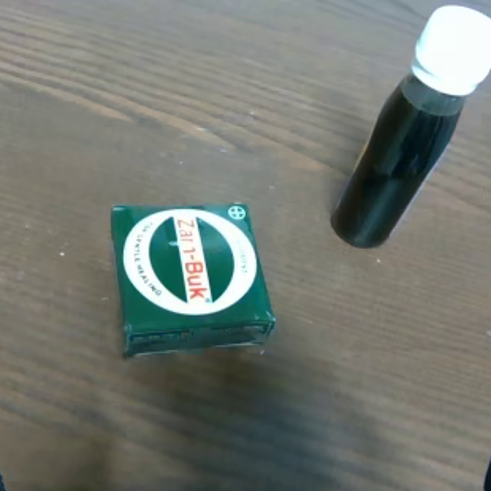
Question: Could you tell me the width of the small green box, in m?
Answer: 0.059m

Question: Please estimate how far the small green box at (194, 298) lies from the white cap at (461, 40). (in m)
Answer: 0.143m

